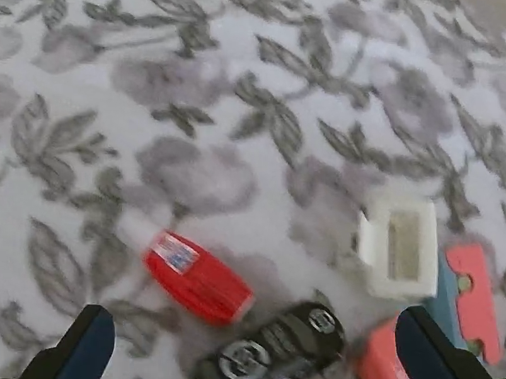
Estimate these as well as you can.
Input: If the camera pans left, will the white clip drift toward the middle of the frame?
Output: No
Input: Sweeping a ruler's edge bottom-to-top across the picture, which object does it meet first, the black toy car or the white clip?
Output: The black toy car
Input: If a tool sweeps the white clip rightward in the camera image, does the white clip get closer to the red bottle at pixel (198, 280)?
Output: No
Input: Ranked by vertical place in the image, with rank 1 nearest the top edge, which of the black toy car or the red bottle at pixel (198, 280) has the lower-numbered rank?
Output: The red bottle
